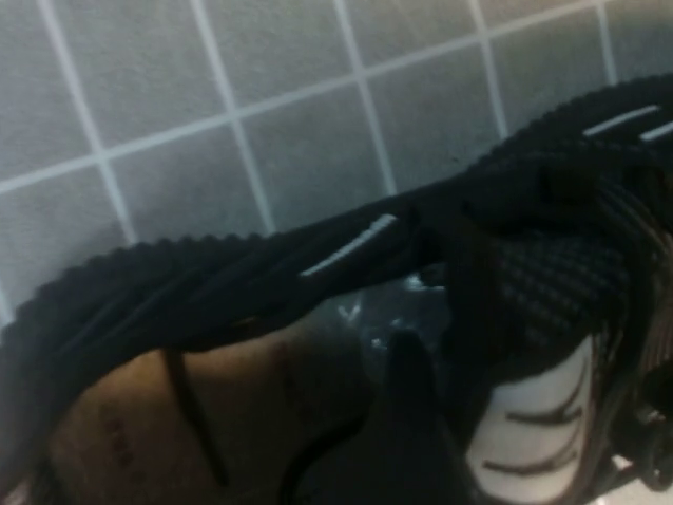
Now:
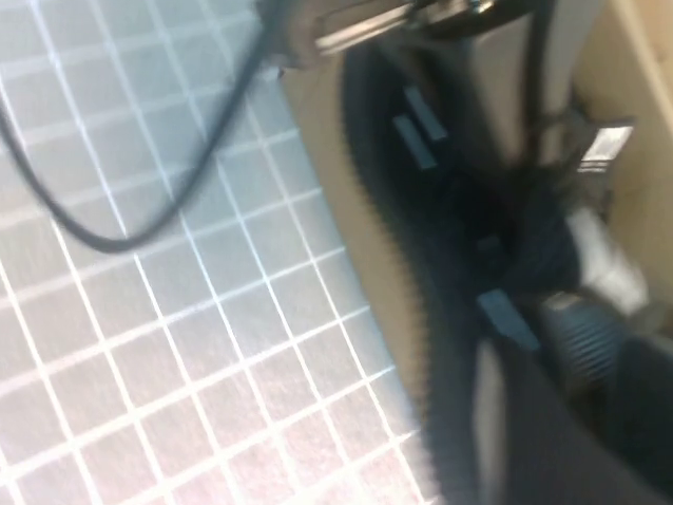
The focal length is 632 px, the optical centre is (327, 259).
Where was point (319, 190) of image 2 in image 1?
out of view
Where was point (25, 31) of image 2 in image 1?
out of view
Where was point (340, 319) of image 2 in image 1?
out of view
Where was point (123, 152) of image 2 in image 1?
out of view
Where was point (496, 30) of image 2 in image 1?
moved
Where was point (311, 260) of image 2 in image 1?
out of view
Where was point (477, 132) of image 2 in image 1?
moved
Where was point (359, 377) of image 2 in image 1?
out of view
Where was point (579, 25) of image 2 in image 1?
moved
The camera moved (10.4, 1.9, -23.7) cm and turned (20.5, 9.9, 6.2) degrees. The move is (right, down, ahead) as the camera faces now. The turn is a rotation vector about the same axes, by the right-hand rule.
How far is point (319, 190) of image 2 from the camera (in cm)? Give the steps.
Same point in image 1: out of view, so can't triangulate
Estimated depth ≈ 48.3 cm
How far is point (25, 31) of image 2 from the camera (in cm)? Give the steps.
Same point in image 1: out of view, so can't triangulate
Estimated depth ≈ 43.5 cm
